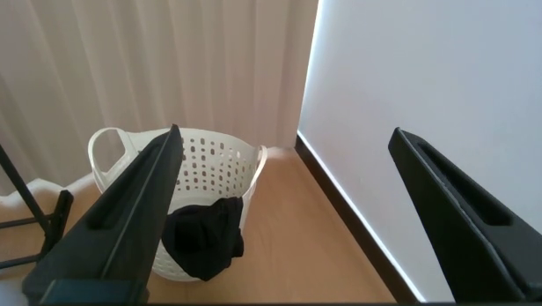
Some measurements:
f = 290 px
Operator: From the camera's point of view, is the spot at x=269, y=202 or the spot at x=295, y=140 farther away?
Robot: The spot at x=295, y=140
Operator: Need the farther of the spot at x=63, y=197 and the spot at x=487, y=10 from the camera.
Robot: The spot at x=63, y=197
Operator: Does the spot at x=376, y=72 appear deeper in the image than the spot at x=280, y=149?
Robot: No
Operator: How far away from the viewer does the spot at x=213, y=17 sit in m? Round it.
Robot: 0.91 m
